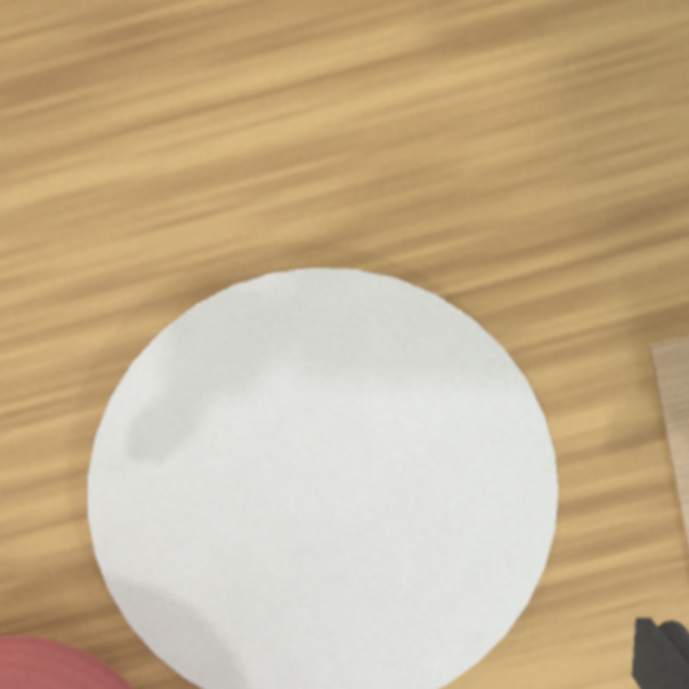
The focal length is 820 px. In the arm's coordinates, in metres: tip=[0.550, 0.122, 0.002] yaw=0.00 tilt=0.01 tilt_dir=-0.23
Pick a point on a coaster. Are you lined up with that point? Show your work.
Coaster: pixel (322, 493)
Spot straight below the gripper: (313, 498)
Offset right in the image ≈ 0.001 m
Offset up in the image ≈ 0.001 m
Image right, in the arm's axes = (cos(yaw), sin(yaw)) = (cos(0.00), sin(0.00)) = (1.000, 0.000)
Image up, in the arm's axes = (-sin(yaw), cos(yaw)) = (0.000, 1.000)
Move = offset right × image right + offset up × image up = 0.001 × (1.000, 0.000) + 0.001 × (0.000, 1.000) = (0.001, 0.001) m
Target = tip + move = (0.550, 0.122) + (0.001, 0.001) = (0.551, 0.123) m
Distance to move = √(0.001² + 0.001²) = 0.001 m
Lined up (within 0.02 m)? 0.001 < 0.02, so yes
